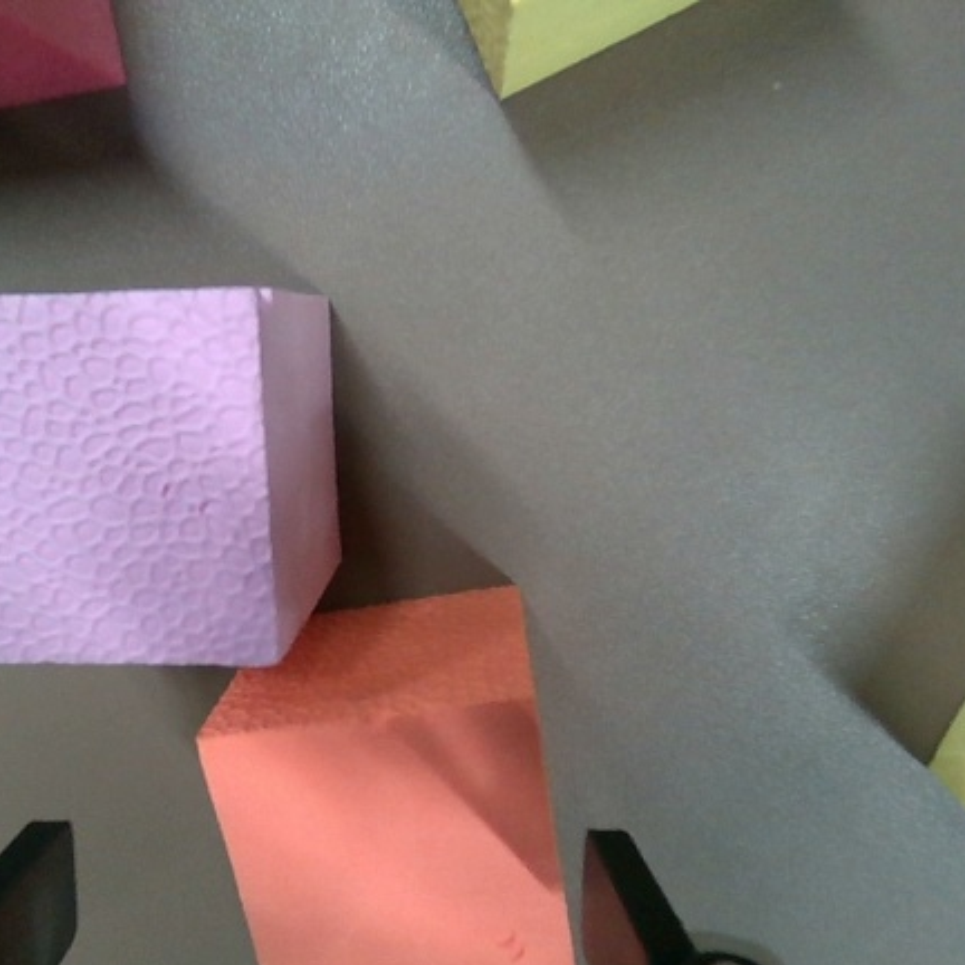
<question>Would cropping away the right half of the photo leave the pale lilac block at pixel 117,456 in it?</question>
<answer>yes</answer>
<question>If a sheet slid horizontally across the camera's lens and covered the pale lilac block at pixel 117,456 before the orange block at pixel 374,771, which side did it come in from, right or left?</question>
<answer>left</answer>
